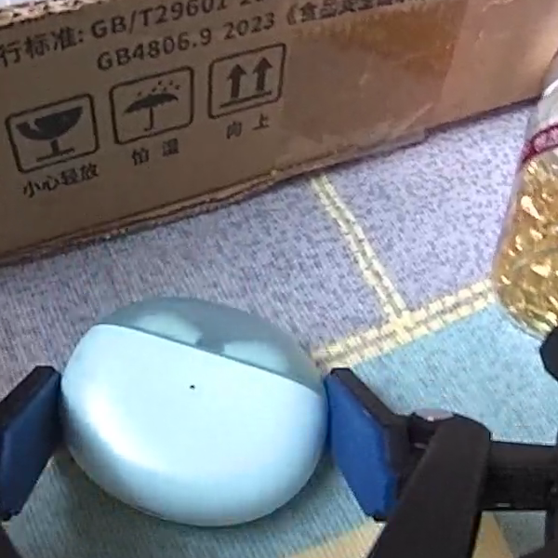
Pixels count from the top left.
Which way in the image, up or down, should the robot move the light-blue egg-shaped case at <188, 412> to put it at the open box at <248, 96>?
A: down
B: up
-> B
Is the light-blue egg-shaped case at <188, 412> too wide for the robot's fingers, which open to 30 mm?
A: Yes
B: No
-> A
